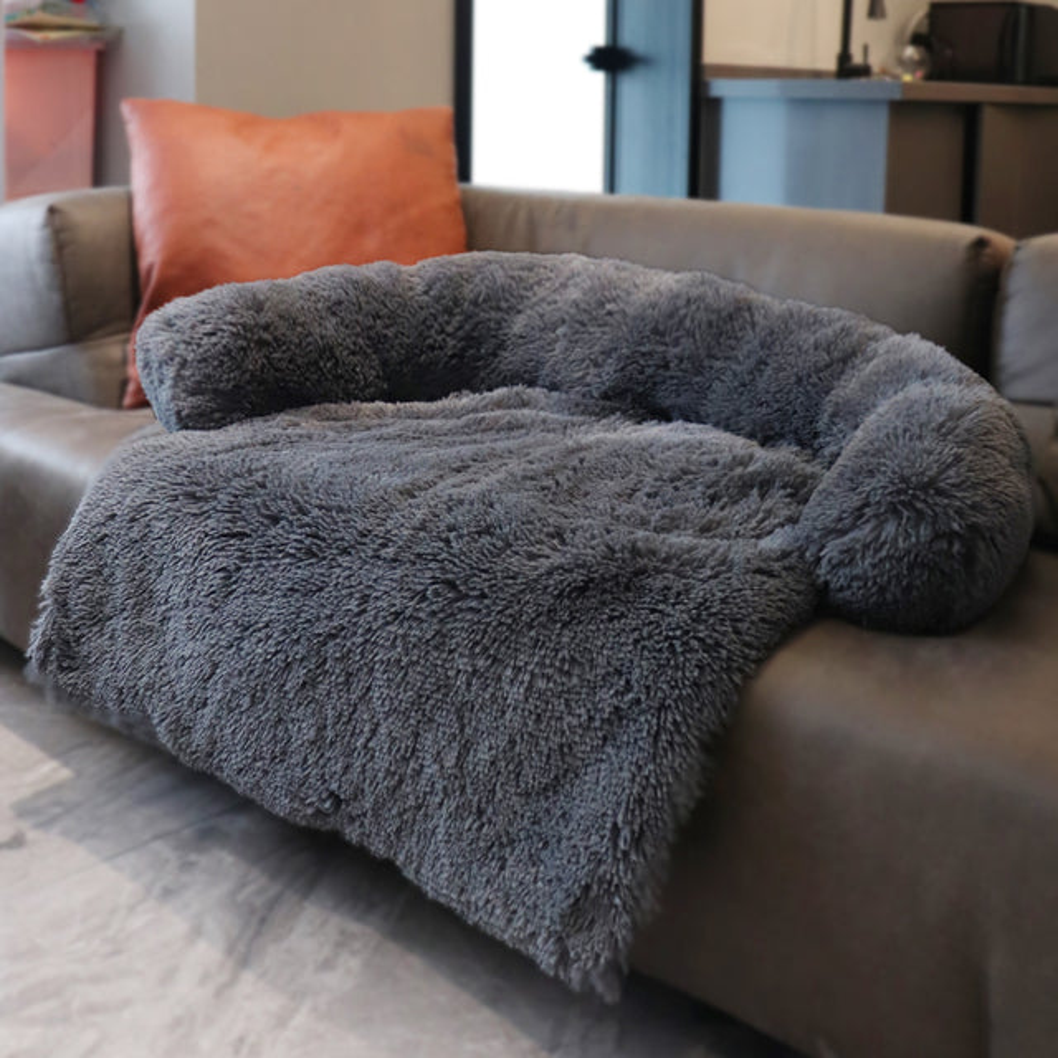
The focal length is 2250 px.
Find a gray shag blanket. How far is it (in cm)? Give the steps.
Pixel: (509, 559)
Edge pixels: (38, 633), (1022, 476)
Size in pixels = √((1022 - 38)² + (633 - 476)²) = 996 px
Physical size ≈ 102.6 cm
Depth = focal length · physical size / size in pixels = 2250 · 102.6 / 996 = 231.8 cm
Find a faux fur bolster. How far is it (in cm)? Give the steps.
Pixel: (648, 359)
Edge pixels: (159, 313), (1025, 485)
Size in pixels = √((1025 - 159)² + (485 - 313)²) = 883 px
Physical size ≈ 105.3 cm
Depth = focal length · physical size / size in pixels = 2250 · 105.3 / 883 = 268.3 cm
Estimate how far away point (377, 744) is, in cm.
222.1
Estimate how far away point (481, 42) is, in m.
4.045
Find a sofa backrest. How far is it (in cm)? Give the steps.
Pixel: (776, 252)
Edge pixels: (463, 202), (994, 286)
Size in pixels = √((994 - 463)² + (286 - 202)²) = 538 px
Physical size ≈ 66.6 cm
Depth = focal length · physical size / size in pixels = 2250 · 66.6 / 538 = 278.5 cm
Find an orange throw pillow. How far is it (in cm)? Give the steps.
Pixel: (283, 195)
Edge pixels: (134, 215), (455, 172)
Size in pixels = √((455 - 134)² + (215 - 172)²) = 324 px
Physical size ≈ 44.4 cm
Depth = focal length · physical size / size in pixels = 2250 · 44.4 / 324 = 308.3 cm
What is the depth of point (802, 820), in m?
2.047
